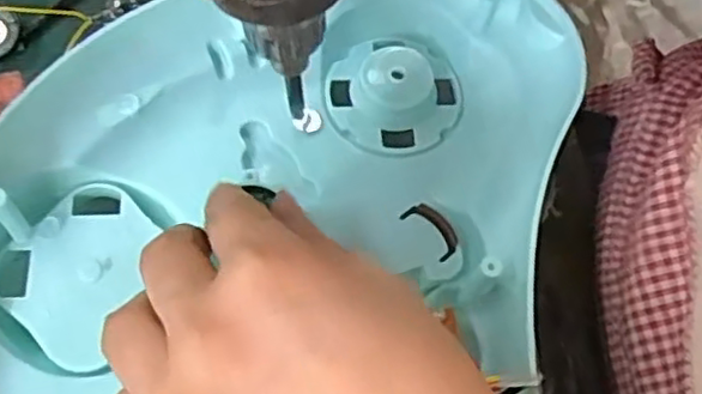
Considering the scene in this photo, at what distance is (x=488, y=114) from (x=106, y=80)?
0.465 feet

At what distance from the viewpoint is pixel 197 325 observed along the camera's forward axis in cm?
18.1

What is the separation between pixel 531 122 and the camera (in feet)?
0.938

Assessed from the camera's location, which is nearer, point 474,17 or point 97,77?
point 97,77

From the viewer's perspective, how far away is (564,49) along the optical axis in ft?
0.941

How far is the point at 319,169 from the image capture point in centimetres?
28.7

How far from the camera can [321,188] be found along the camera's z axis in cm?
28.3

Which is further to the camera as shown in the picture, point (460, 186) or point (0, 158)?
point (460, 186)

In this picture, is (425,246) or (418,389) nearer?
(418,389)

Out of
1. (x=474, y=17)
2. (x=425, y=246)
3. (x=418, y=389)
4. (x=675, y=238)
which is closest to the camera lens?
(x=418, y=389)

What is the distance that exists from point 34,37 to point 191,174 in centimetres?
12.5

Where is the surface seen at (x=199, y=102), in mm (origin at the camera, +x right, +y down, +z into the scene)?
(-58, -36, 292)

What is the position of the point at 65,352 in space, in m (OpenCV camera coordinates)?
(-0.095, 0.052, 0.254)

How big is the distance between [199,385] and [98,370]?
9.0 centimetres

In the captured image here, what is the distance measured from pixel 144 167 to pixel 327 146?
6.8 cm

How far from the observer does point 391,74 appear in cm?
29.6

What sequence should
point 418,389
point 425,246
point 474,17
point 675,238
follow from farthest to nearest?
point 474,17 > point 425,246 > point 675,238 > point 418,389

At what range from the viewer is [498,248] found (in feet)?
0.870

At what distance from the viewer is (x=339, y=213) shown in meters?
0.279

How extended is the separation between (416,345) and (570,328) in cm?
15.7

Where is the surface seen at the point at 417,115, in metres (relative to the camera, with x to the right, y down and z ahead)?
(0.026, -0.031, 0.300)

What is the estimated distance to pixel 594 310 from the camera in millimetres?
319

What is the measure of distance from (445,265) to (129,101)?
0.128m
